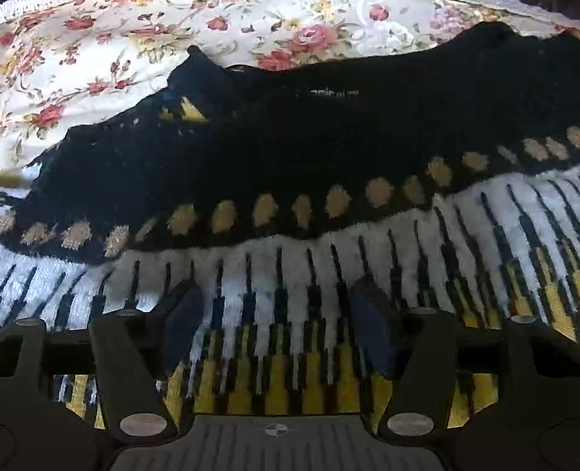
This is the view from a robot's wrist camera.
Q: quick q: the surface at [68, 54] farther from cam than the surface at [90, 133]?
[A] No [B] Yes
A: B
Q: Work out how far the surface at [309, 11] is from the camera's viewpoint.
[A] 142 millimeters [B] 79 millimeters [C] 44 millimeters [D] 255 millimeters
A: D
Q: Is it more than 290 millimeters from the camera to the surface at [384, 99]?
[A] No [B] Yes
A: A
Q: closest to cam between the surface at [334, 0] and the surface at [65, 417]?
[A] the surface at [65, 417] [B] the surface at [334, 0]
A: A
